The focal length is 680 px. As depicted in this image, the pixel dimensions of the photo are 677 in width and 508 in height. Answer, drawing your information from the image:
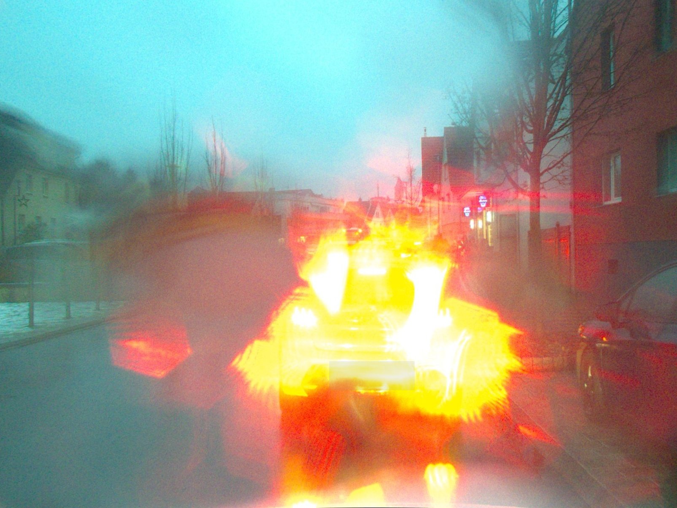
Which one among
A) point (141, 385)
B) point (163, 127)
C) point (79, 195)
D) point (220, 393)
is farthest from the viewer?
point (79, 195)

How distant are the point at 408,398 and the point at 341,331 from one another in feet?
2.60

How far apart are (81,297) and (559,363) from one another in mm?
12894

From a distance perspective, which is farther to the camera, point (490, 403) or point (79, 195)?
point (79, 195)

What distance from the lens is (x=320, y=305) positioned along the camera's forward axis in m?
6.04

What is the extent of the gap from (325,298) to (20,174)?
44943mm

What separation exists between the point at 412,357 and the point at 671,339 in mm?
2145

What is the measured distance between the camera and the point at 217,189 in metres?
31.2

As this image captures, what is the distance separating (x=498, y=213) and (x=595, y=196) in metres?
12.2

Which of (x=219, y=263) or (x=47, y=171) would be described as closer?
(x=219, y=263)

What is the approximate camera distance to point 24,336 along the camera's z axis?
1156 cm

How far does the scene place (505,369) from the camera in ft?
27.7

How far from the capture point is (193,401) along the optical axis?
703cm

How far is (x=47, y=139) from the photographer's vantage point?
52.8 m

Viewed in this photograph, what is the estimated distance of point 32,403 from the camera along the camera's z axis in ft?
23.0

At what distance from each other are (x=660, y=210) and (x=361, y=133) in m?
9.53

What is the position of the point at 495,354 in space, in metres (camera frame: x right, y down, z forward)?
(2.13, 1.31, 9.20)

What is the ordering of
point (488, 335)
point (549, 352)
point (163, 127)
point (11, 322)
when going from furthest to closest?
point (163, 127), point (11, 322), point (488, 335), point (549, 352)

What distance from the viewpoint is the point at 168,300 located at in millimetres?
18072

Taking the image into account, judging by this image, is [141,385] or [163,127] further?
[163,127]

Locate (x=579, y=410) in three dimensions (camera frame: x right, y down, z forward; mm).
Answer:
(2255, 1401, 6310)

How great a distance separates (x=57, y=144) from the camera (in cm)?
5448

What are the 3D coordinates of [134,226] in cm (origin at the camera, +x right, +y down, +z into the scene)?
(-2218, -287, 7561)
